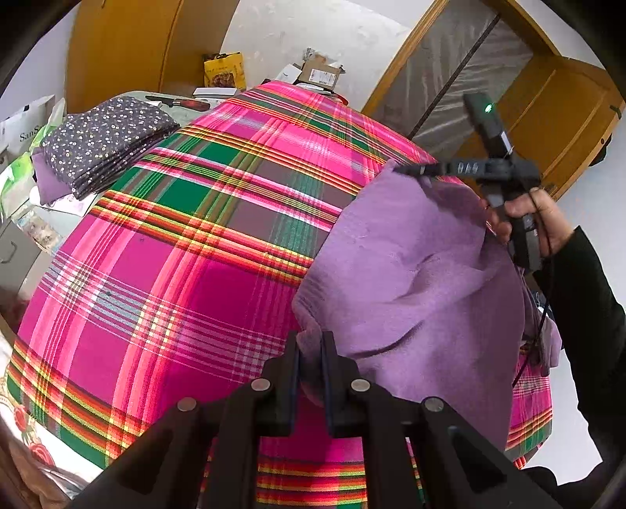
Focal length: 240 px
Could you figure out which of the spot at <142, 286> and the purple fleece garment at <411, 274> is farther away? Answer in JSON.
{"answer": "purple fleece garment at <411, 274>"}

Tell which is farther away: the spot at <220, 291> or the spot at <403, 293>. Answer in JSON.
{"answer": "spot at <403, 293>"}

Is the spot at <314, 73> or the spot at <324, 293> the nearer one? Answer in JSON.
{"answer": "spot at <324, 293>"}

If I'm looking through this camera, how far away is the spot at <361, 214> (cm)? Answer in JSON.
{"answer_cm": 22}

